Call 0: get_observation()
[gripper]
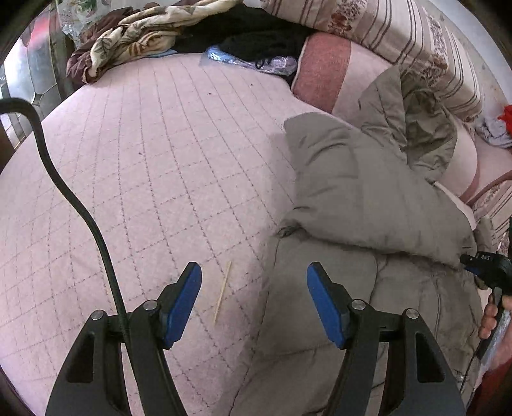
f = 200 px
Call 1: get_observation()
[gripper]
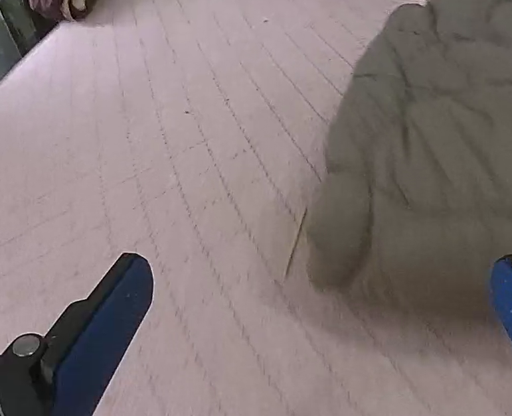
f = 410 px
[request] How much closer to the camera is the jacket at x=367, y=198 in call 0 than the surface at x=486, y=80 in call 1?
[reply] 1.8 inches
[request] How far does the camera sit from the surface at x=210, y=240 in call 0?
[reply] 6.7 inches
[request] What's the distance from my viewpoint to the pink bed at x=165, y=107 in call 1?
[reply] 15.6 inches
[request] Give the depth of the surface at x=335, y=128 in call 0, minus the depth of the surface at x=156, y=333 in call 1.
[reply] -1.5 inches
